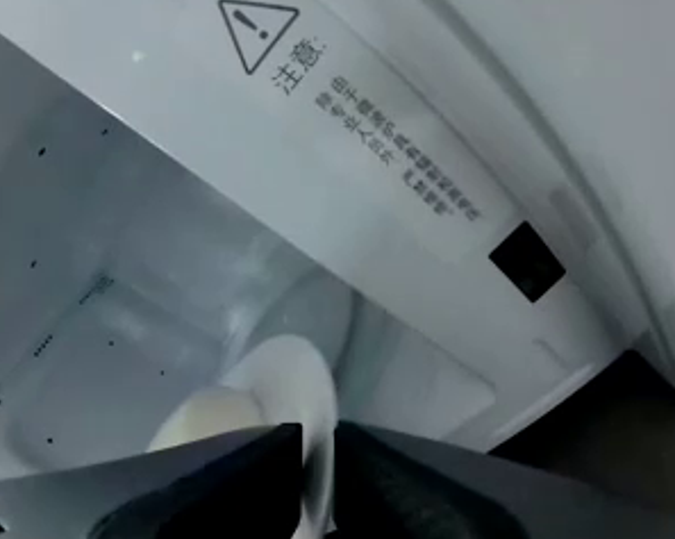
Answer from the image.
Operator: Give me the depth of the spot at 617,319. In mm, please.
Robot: around 86 millimeters
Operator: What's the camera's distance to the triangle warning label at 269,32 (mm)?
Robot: around 49 millimeters
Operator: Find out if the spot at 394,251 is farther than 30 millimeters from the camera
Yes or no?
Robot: yes
